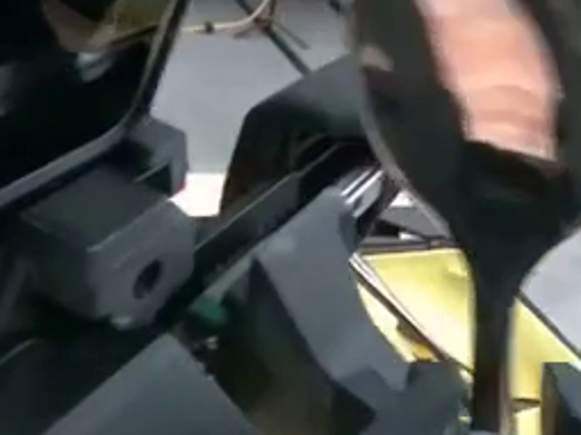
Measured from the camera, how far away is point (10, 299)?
118mm

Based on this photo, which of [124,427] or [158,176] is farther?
[158,176]

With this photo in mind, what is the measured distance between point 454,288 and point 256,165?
1.566 feet

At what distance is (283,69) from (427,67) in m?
3.76

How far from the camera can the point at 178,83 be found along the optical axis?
3390mm

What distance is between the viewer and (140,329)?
0.12 metres

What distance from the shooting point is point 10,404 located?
0.353ft

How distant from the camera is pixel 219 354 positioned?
140mm

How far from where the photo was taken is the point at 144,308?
0.414ft

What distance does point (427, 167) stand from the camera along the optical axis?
0.395 ft

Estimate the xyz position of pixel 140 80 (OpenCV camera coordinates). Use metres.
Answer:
(-0.023, -0.021, 0.125)

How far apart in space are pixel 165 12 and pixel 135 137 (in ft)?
0.08

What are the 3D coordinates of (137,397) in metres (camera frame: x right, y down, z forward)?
(-0.019, 0.023, 0.100)

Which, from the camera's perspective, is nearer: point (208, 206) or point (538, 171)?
point (538, 171)

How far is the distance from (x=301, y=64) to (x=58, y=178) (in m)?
3.88

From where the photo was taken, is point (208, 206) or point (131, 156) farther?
point (208, 206)

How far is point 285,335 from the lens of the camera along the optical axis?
0.412 feet
